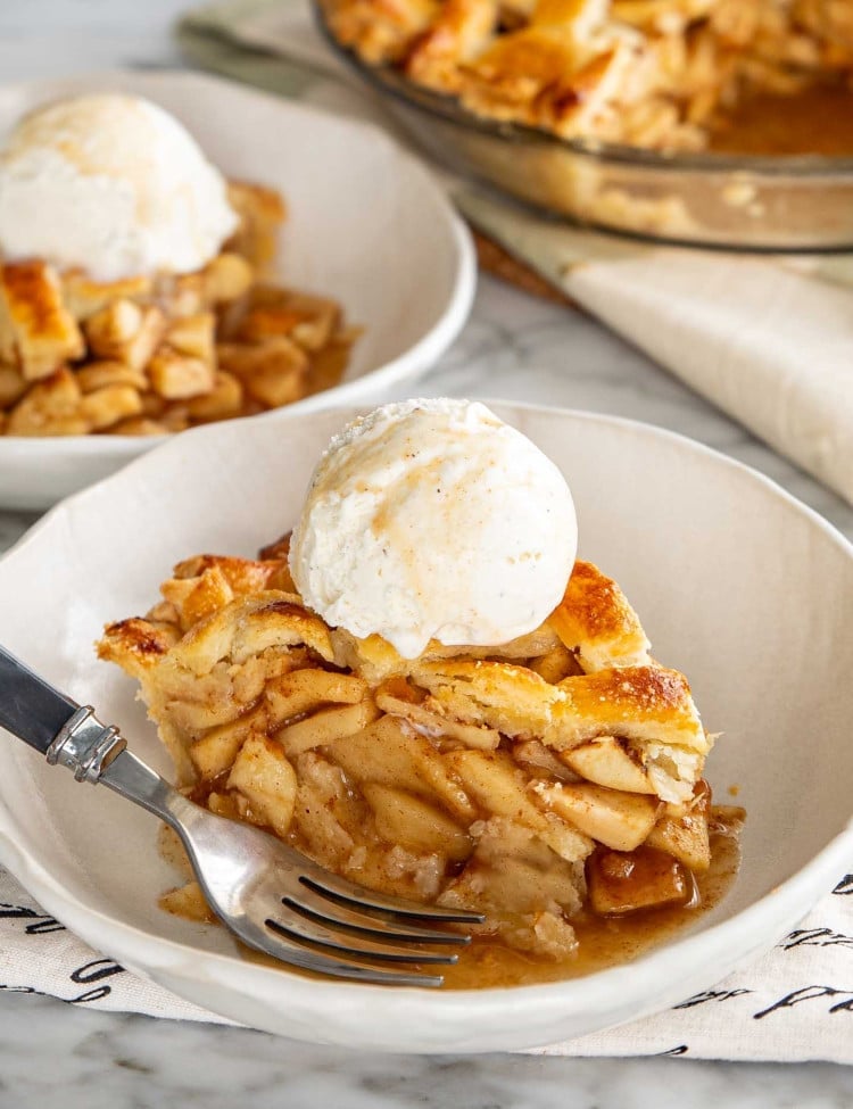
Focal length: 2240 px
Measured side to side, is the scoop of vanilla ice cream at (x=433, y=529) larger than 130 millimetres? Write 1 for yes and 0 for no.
0
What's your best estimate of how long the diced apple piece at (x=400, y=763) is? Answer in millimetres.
30 millimetres.
